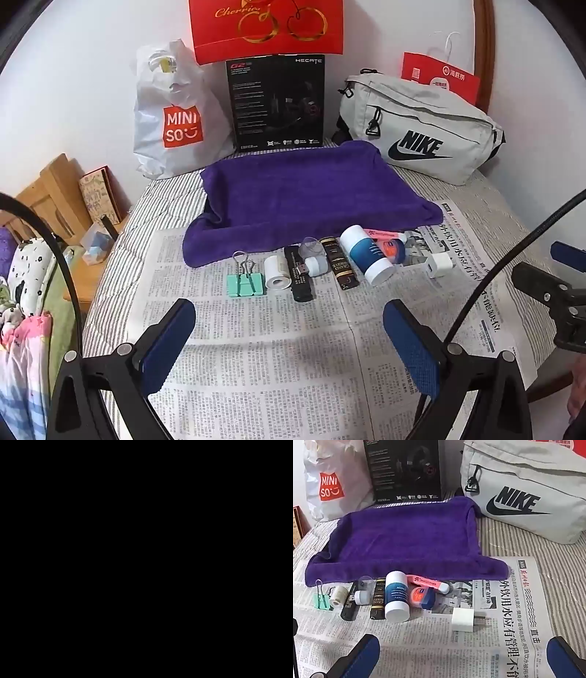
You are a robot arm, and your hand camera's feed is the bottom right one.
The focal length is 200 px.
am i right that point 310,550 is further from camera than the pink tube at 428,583 Yes.
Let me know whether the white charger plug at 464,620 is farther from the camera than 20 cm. Yes.
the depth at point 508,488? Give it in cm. About 37.8 cm.
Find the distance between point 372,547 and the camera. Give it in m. About 0.412 m.
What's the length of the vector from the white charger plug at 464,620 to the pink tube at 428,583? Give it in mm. About 94 mm.
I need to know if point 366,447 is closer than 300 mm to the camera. No.
